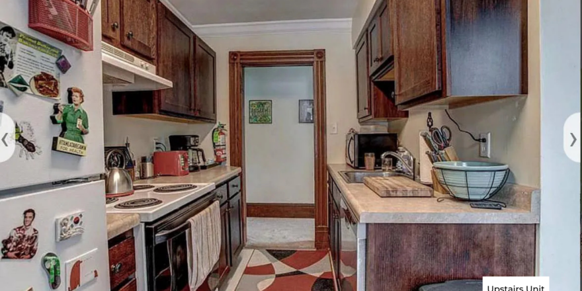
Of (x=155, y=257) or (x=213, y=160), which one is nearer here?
(x=155, y=257)

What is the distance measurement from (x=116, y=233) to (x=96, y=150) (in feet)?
1.32

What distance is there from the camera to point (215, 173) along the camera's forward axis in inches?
115

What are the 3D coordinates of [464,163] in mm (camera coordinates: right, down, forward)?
(791, 83, 1573)

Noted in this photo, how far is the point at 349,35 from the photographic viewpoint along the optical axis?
3.58 metres

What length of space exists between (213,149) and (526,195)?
9.71ft

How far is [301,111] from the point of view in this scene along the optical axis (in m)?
4.92

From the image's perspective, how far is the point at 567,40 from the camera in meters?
1.19

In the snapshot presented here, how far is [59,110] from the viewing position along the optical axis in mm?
853

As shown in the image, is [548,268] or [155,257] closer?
[548,268]

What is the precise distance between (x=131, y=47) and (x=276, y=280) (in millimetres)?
2053

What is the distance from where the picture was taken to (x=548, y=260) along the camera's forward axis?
1210mm

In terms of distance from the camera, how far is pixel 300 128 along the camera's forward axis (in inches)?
194

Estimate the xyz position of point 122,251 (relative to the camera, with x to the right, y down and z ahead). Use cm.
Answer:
(-65, 41, 132)

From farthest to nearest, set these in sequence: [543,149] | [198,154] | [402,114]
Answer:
[198,154] > [402,114] > [543,149]

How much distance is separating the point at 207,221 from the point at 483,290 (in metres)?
1.48

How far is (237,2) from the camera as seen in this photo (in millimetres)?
3059

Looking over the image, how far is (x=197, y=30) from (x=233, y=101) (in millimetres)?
863

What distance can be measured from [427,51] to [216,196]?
1683 millimetres

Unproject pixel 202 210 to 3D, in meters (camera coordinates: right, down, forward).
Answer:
(-0.53, 0.39, 2.07)

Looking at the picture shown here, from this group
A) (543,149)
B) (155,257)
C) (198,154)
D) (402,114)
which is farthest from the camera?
(198,154)

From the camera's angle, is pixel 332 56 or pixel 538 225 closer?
pixel 538 225

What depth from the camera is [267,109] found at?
4.97 meters
